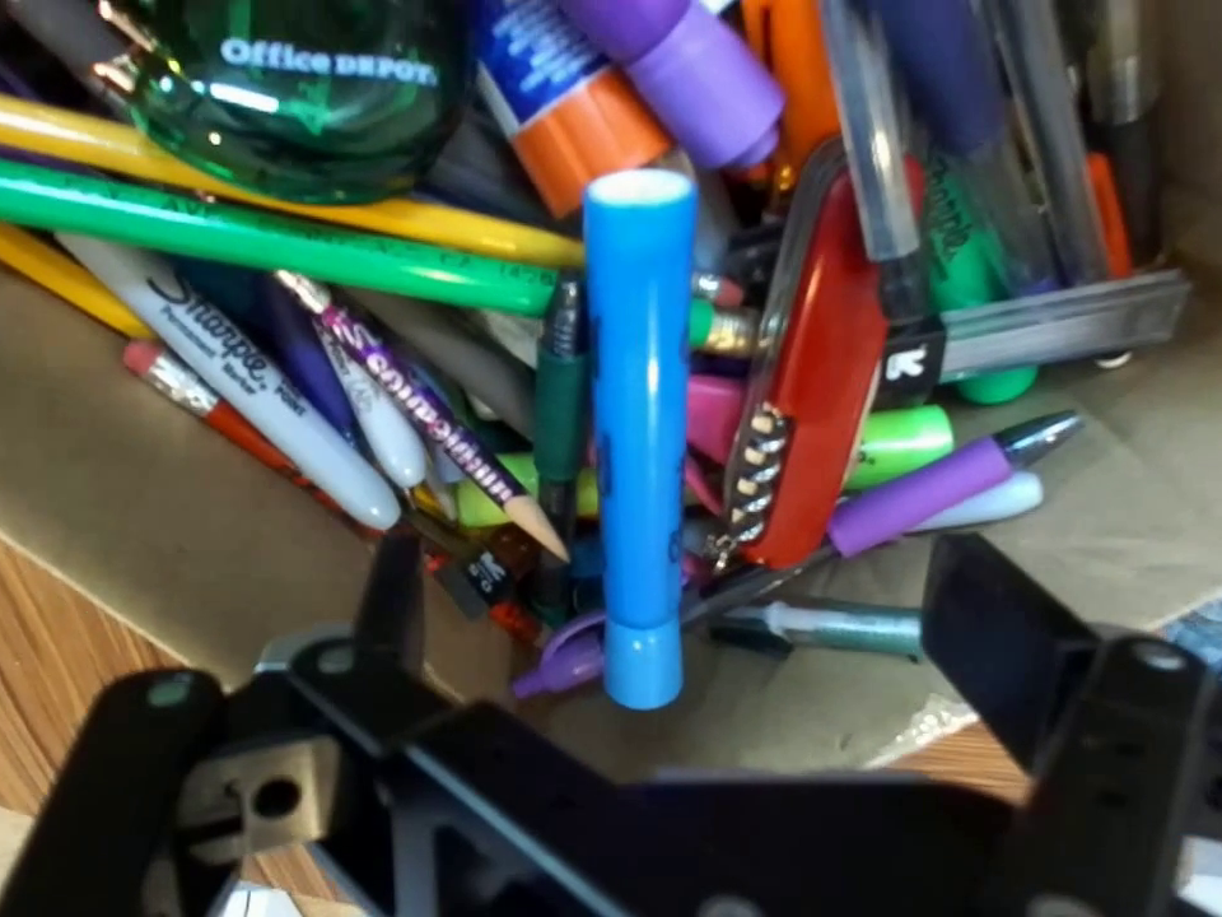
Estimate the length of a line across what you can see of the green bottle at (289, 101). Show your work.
Actual size ≈ 5.0 cm
Opposite edges: (126, 101), (461, 101)
Size in pixels = 461 − 126 = 335 px
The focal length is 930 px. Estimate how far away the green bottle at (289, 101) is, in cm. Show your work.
Depth = focal length × actual size / size in pixels = 930 × 5.0 / 335 = 13.9 cm
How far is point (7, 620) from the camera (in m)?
0.29
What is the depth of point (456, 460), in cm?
19.7
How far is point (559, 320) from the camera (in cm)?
16.5
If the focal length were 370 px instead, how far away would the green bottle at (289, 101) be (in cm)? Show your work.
Depth = focal length × actual size / size in pixels = 370 × 5.0 / 335 = 5.5 cm
